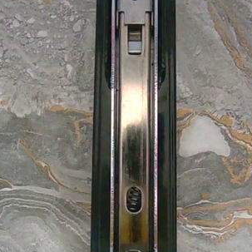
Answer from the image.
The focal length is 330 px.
Which of the spot at <227, 159> and the chrome magazine at <134, 145> is at the greater distance from the camera? The more distant is the spot at <227, 159>.
Find the depth of the spot at <112, 49>. Answer in centimetres. Approximately 11.5 centimetres.
Depth to the spot at <249, 222>, please. Answer in centimetres. Around 13.5 centimetres.
Camera distance of the spot at <221, 23>? Answer in centimetres. Maybe 14.0 centimetres.
What distance is the spot at <234, 37> from the camera at? Answer in centimetres. The depth is 13.9 centimetres.
Along the viewing direction, how far away is the spot at <33, 0>? Answer in centimetres. Approximately 14.5 centimetres.
